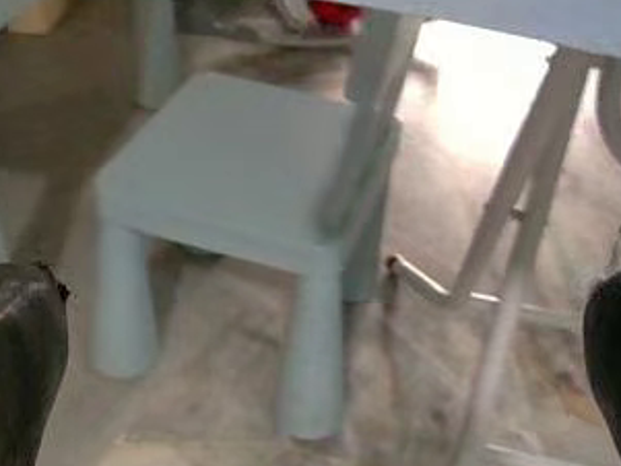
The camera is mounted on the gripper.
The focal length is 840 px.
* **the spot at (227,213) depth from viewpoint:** 0.878m.
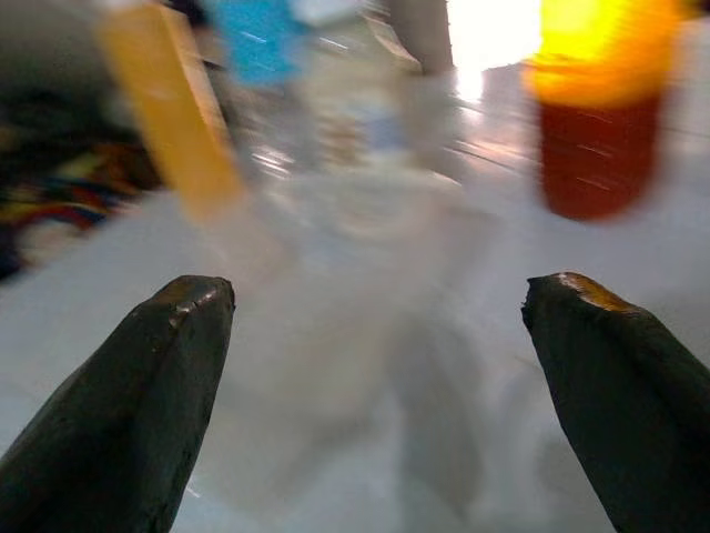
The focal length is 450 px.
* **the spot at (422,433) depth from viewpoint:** 0.149m.
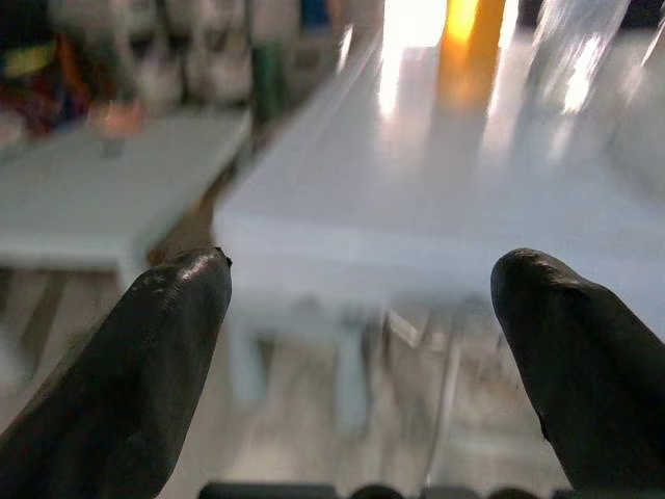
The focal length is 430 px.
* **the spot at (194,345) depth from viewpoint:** 0.079m.
